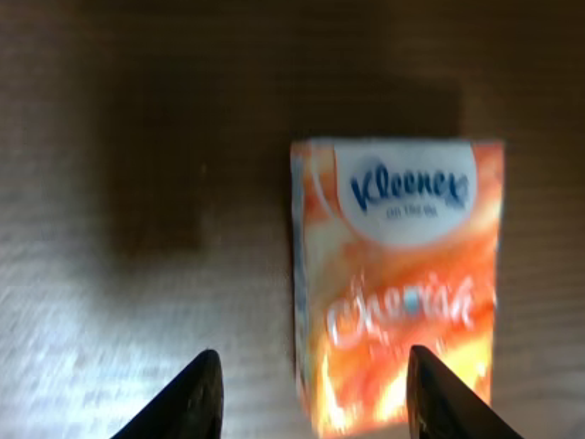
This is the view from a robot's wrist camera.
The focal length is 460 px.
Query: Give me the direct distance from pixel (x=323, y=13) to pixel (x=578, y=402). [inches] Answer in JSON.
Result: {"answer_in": 6.8}
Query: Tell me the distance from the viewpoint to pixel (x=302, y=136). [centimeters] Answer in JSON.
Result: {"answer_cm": 12.7}
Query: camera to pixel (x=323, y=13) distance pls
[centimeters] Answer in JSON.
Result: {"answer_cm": 12.3}
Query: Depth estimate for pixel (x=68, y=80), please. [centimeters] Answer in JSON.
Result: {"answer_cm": 10.9}
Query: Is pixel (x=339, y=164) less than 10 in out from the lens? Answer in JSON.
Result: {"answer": true}
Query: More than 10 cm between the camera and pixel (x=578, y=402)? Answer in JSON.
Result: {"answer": true}
